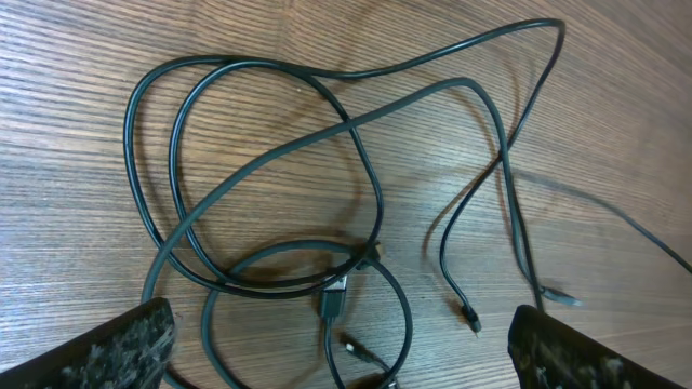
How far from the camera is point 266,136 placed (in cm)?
16.6

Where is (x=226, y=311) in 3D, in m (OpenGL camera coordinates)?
(-0.061, -0.059, -0.178)

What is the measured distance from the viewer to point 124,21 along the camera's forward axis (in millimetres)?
132

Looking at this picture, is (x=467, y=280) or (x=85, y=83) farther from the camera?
(x=467, y=280)

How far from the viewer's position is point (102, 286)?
0.150 meters

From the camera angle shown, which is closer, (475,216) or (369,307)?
(369,307)

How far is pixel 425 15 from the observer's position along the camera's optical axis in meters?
0.187

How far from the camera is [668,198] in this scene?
362mm

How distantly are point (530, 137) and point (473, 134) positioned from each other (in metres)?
0.055

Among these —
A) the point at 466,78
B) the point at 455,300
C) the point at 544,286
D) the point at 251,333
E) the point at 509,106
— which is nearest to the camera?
the point at 251,333

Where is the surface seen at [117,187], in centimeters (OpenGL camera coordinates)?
(-9.5, 0.3, -14.4)

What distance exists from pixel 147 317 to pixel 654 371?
630mm

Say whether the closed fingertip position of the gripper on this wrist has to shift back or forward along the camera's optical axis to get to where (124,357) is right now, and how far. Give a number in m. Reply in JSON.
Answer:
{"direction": "back", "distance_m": 0.021}

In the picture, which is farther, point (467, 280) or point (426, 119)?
point (467, 280)

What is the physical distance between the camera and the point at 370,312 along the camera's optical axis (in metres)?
0.220

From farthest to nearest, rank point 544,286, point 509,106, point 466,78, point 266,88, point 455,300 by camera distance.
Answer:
point 544,286, point 455,300, point 509,106, point 466,78, point 266,88

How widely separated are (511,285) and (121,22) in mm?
296

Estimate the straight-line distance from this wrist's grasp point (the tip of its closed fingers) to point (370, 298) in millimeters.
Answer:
127

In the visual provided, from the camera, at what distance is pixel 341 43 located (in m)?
0.171

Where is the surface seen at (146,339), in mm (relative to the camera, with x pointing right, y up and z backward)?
(-47, -34, -82)

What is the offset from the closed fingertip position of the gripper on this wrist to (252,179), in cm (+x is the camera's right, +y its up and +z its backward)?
(-4.4, 4.1, -7.2)

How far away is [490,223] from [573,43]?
138 millimetres

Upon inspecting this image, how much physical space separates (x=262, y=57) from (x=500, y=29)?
0.473ft

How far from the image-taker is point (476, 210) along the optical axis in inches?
9.43

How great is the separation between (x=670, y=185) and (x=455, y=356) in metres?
0.296

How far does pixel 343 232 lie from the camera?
0.647ft

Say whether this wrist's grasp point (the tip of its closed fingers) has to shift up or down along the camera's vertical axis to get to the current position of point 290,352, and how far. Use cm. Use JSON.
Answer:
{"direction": "down", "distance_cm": 5.7}
